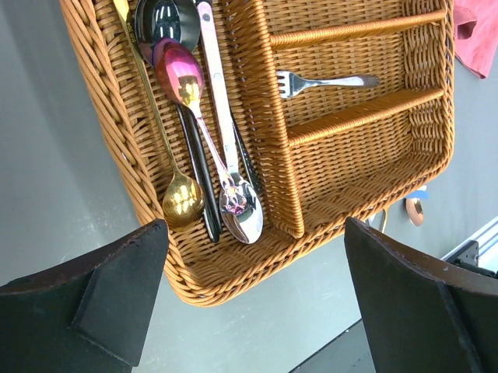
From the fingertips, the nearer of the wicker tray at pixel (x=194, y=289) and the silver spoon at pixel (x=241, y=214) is the wicker tray.
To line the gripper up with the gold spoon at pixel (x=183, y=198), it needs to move 0.061 m left.
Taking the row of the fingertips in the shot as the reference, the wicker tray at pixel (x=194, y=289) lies below it.
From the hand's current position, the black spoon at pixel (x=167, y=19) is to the left.
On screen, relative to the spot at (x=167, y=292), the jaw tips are higher.
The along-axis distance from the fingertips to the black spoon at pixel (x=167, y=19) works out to 0.147 m.
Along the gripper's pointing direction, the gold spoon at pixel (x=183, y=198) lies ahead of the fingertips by 0.078 m.
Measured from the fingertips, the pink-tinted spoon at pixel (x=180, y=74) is 0.143 m away.
